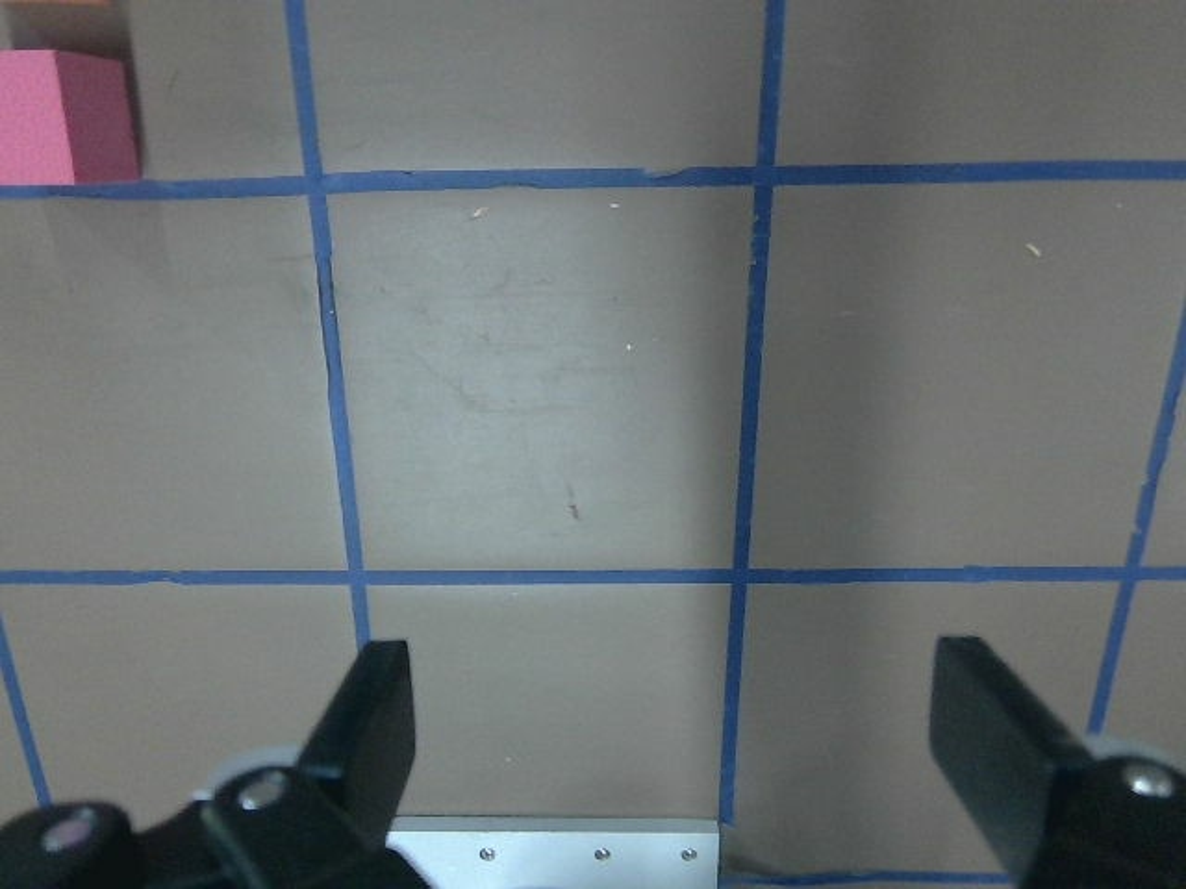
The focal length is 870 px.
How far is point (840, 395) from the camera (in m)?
0.497
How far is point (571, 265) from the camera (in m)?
0.474
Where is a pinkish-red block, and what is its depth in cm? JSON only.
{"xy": [67, 117], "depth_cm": 40.1}
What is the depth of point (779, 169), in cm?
45.5
